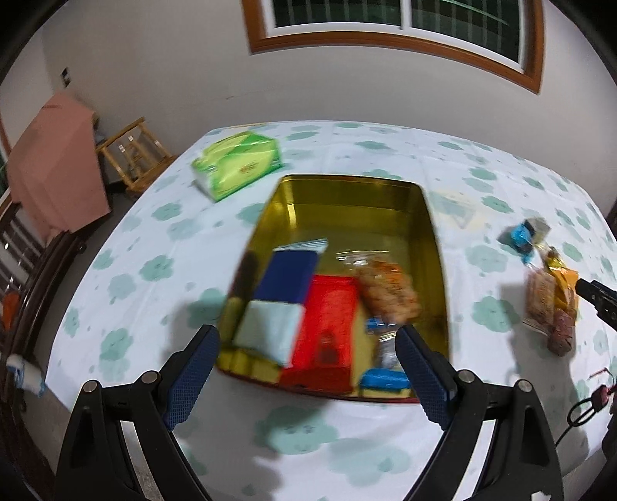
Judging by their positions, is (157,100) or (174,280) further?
(157,100)

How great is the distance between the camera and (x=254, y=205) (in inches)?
13.13

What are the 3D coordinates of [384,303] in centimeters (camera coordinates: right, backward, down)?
(6.5, -19.2, 3.5)

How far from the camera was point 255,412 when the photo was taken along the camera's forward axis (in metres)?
0.17

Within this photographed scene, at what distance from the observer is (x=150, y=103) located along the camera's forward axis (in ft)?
3.48

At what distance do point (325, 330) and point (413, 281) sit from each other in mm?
112

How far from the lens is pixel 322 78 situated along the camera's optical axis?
899mm

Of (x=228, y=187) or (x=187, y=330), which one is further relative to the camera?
(x=228, y=187)

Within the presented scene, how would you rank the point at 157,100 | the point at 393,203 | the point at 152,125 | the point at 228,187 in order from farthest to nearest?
the point at 152,125
the point at 157,100
the point at 228,187
the point at 393,203

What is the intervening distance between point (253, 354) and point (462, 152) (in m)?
0.55

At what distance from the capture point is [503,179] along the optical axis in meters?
0.34

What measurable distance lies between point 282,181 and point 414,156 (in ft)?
0.92

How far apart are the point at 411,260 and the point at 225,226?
0.794 ft

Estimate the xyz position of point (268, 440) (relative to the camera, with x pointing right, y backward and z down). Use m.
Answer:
(-0.032, -0.153, 0.147)

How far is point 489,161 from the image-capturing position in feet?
1.27

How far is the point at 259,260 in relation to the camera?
0.24 metres

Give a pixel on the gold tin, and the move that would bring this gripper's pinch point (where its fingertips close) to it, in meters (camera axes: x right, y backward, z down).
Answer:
(386, 200), offset (0.100, -0.155, -0.113)

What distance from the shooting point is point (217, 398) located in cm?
17.7
